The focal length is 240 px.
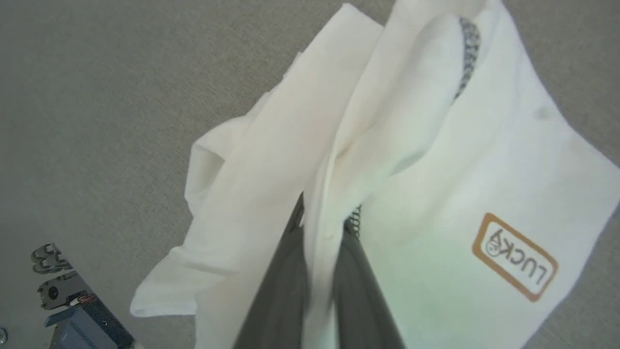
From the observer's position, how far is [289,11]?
162 mm

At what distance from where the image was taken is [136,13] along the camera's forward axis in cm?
18.2

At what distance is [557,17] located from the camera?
5.42 inches

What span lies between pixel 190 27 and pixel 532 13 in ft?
0.762

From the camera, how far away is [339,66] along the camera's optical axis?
6.02 inches

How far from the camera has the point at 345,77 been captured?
15.5 centimetres

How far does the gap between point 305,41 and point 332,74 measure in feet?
0.107

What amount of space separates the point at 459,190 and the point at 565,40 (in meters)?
0.113

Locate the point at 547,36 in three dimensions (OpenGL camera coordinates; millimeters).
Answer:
(145, 84, -136)

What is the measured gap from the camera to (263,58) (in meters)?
0.166

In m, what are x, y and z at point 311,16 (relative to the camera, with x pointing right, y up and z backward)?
(0.002, 0.107, -0.160)

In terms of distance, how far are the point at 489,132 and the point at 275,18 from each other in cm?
15.7

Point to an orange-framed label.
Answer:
(514,257)

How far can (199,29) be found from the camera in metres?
0.174

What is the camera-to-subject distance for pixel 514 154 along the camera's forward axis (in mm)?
140

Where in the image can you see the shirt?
(426, 160)
